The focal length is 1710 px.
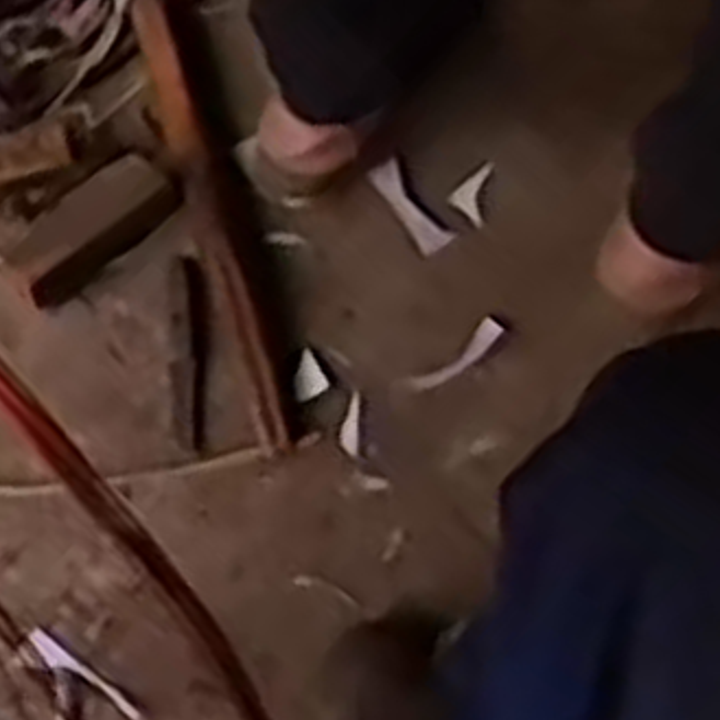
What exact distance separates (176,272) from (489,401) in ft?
0.762

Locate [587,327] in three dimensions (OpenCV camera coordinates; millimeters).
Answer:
(145, -22, 1115)

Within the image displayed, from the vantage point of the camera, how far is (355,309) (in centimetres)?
117.1

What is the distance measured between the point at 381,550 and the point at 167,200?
0.937 ft

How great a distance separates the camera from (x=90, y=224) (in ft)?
3.737

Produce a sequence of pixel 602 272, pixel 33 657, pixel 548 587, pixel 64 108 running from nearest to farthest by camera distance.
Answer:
1. pixel 548 587
2. pixel 33 657
3. pixel 602 272
4. pixel 64 108

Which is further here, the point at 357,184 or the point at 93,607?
the point at 357,184

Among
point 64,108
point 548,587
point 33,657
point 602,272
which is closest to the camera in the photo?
point 548,587

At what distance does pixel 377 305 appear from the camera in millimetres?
1176

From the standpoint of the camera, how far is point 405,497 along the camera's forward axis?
1.081 meters

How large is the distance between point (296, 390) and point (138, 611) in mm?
176

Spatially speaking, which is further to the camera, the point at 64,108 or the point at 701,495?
the point at 64,108

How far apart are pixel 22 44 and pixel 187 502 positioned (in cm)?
40.7

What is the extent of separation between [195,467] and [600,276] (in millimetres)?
288

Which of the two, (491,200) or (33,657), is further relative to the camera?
(491,200)

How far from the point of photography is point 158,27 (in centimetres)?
124.6

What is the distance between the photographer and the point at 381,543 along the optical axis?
106.8 centimetres

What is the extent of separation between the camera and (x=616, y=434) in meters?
0.607

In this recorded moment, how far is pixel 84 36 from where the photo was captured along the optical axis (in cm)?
128.0

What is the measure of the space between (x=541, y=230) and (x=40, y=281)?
0.340 meters

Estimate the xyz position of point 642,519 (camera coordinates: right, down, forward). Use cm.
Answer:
(9.5, 5.3, 59.4)

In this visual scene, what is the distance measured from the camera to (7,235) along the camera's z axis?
115.4 centimetres

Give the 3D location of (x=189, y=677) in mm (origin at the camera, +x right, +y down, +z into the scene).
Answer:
(-103, 189, 1037)
